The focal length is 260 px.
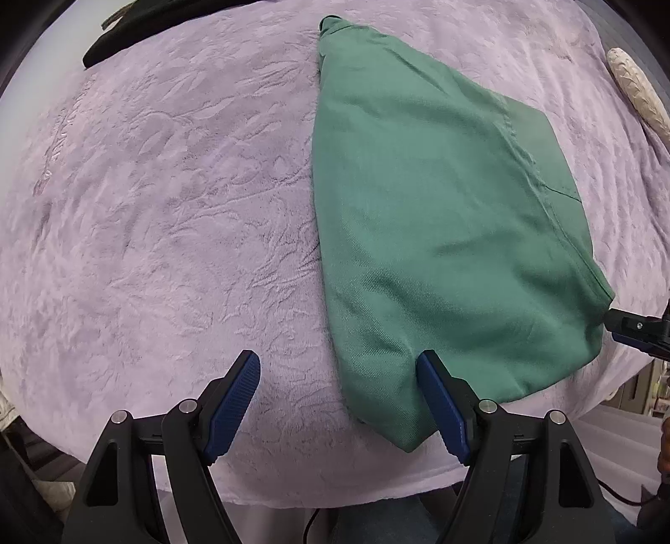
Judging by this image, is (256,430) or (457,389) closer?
(457,389)

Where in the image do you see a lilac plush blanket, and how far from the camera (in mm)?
(167, 208), 173 mm

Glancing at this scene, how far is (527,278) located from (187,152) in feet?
0.959

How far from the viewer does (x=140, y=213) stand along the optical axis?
0.171m

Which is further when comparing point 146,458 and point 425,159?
point 425,159

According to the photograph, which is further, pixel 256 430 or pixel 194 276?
pixel 194 276

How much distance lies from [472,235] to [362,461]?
16.9 cm

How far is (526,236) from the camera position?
0.517ft

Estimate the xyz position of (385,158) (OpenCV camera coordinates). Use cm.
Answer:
(3.0, -6.9, 14.3)

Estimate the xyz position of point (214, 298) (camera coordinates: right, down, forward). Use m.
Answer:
(-0.082, 0.018, 0.164)

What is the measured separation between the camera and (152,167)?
0.179m

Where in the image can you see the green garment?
(440, 229)

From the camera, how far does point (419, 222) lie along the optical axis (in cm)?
13.5

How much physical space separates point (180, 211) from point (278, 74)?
167 millimetres

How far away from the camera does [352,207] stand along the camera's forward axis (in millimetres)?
134

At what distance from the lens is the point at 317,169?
15.5cm

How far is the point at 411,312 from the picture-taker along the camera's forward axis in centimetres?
12.1

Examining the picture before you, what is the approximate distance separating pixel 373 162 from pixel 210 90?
19.8cm

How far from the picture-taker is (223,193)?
178 mm
